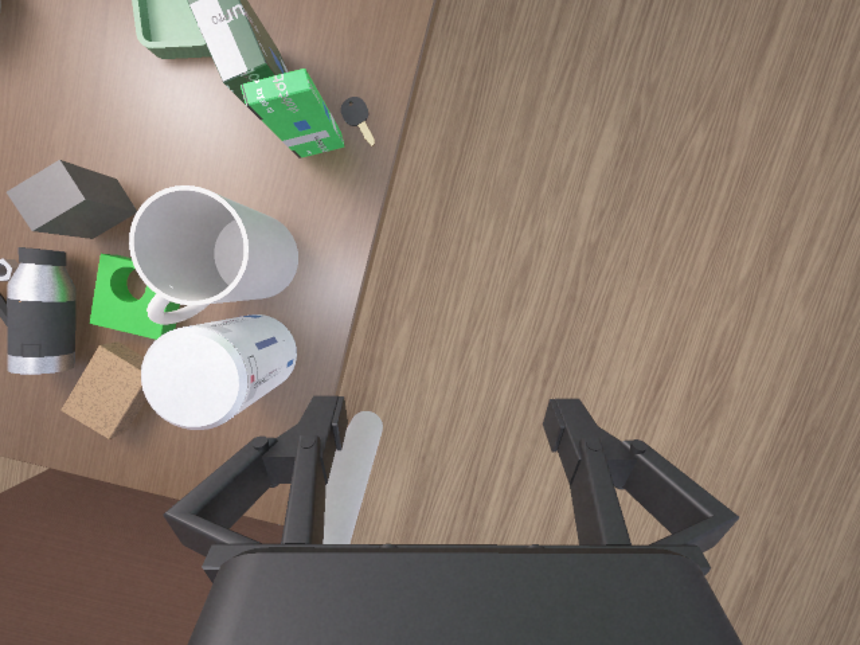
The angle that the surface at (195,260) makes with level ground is 90°.
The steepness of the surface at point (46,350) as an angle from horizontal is 51°.
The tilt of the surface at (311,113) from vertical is 0°.
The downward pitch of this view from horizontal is 84°.
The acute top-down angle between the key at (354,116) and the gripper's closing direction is 61°.
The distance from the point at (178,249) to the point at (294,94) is 6in.
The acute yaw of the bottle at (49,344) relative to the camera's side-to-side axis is 83°.
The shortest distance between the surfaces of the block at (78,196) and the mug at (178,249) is 3in.
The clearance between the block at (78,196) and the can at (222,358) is 5in.
